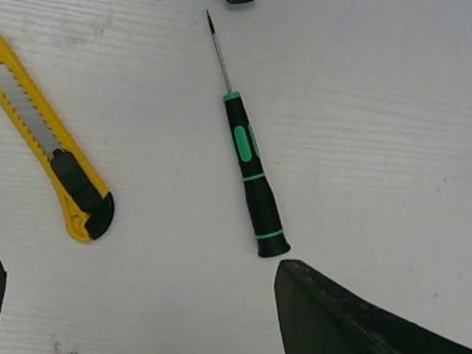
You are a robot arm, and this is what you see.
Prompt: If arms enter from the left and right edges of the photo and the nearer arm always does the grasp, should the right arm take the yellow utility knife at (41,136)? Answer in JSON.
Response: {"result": "no"}

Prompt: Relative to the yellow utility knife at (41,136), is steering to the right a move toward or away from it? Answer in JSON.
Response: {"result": "away from"}

